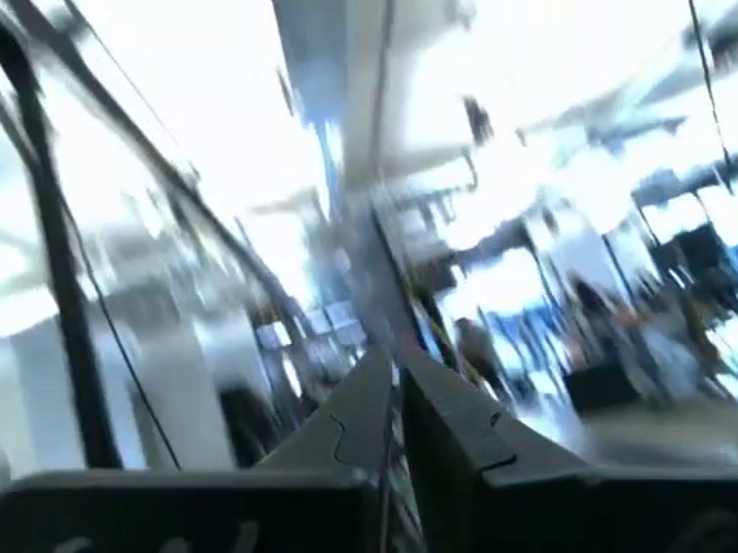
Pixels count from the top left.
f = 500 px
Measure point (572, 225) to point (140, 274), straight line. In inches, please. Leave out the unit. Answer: 158.9
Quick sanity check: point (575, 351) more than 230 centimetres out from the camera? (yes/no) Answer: yes
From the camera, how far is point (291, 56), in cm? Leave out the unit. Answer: 311.4
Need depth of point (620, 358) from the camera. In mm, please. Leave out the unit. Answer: 4855
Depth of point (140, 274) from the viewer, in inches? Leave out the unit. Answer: 159.7
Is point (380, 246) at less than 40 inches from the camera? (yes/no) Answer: no
